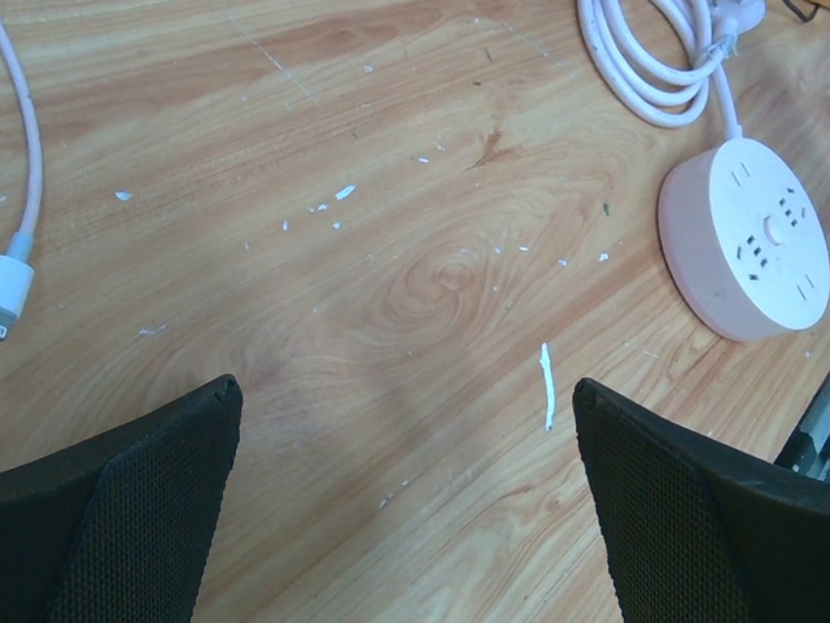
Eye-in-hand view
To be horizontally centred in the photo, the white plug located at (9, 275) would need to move right.
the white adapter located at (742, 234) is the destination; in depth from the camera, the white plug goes farther
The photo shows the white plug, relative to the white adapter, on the left.
